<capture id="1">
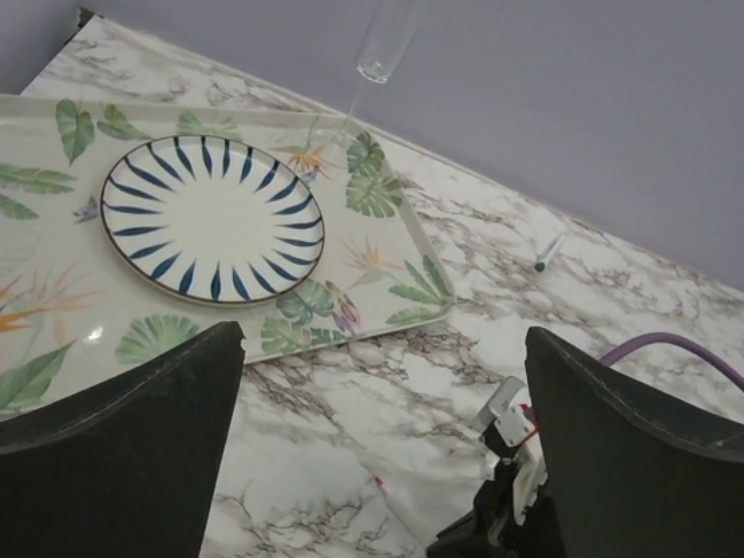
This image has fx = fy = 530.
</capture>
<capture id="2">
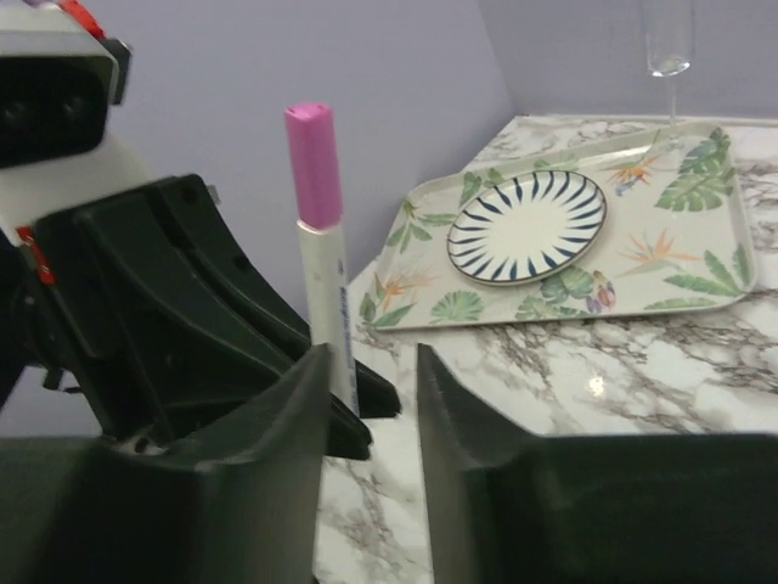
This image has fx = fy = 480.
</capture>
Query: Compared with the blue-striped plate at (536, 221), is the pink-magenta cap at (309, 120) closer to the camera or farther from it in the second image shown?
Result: closer
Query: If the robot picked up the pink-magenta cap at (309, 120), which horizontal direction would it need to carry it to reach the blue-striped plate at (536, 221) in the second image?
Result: right
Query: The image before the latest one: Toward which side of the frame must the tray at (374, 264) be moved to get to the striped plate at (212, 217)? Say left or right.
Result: left
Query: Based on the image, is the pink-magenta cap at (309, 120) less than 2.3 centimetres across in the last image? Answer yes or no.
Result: Yes
